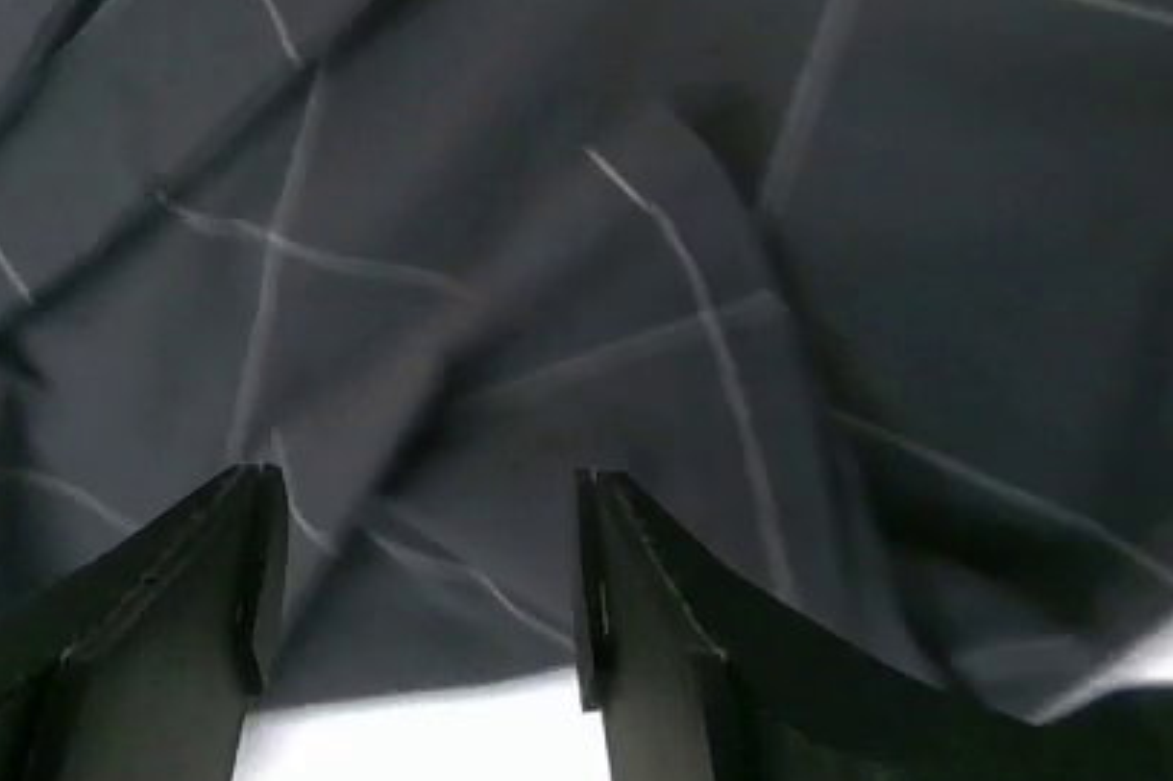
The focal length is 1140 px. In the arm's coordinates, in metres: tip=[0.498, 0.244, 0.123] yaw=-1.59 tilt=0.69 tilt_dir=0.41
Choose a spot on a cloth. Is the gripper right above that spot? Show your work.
Cloth: pixel (785, 96)
Where the gripper would land: (595, 328)
Error right in the image ≈ 0.035 m
Error up in the image ≈ 0.049 m
Image right, in the arm's axes = (cos(yaw), sin(yaw)) = (cos(-1.59), sin(-1.59)) = (-0.019, -1.000)
Image up, in the arm's axes = (-sin(yaw), cos(yaw)) = (1.000, -0.019)
Move = error right × image right + error up × image up = 0.035 × (-0.019, -1.000) + 0.049 × (1.000, -0.019) = (0.048, -0.036) m
New position = tip + move = (0.498, 0.244) + (0.048, -0.036) = (0.546, 0.208) m
Distance to move = √(0.048² + (-0.036)²) = 0.060 m
Lined up (within 0.02 m)? 0.060 ≥ 0.02, so no
